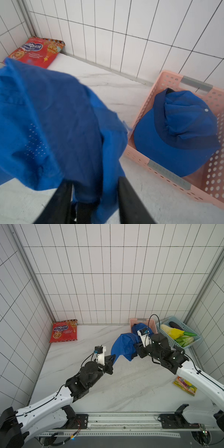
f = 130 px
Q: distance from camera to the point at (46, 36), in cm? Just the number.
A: 63.3
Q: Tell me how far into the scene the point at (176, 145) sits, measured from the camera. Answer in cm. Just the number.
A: 37.5
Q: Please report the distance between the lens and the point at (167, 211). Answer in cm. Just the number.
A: 30.6
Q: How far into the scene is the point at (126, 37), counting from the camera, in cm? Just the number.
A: 47.2
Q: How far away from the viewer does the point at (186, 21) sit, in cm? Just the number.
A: 37.5
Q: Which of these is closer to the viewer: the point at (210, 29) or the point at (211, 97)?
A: point at (210, 29)
